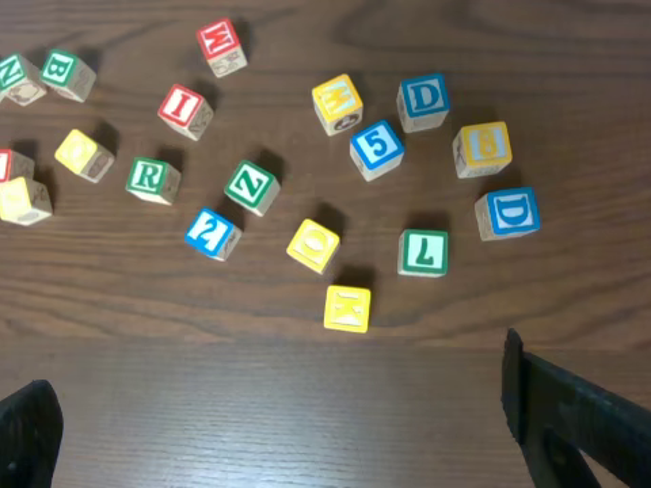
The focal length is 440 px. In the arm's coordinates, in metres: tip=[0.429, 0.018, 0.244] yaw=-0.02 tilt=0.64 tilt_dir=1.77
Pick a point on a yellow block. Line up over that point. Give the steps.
Yellow block: pixel (347, 300)
Where the gripper would land: (321, 349)
Error right in the image ≈ 0.020 m
Error up in the image ≈ 0.035 m
Image right, in the arm's axes = (cos(yaw), sin(yaw)) = (cos(-0.02), sin(-0.02)) = (1.000, -0.020)
Image up, in the arm's axes = (-sin(yaw), cos(yaw)) = (0.020, 1.000)
Move = error right × image right + error up × image up = 0.020 × (1.000, -0.020) + 0.035 × (0.020, 1.000) = (0.021, 0.035) m
New position = tip + move = (0.429, 0.018) + (0.021, 0.035) = (0.450, 0.053) m
Distance to move = √(0.021² + 0.035²) = 0.041 m
Already lined up (within 0.02 m)? 0.041 ≥ 0.02, so no
